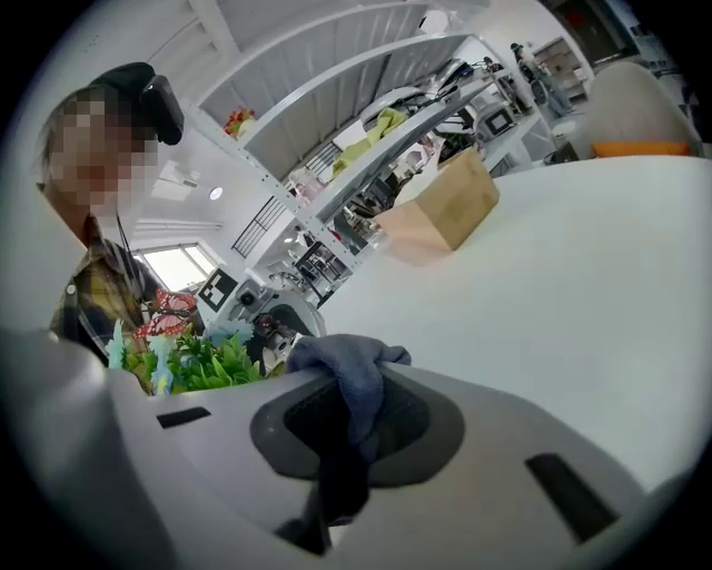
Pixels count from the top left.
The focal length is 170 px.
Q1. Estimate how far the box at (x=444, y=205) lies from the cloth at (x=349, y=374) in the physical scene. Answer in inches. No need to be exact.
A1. About 8 in.

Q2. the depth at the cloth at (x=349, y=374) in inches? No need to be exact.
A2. About 3 in.

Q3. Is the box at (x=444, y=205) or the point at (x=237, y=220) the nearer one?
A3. The box at (x=444, y=205).

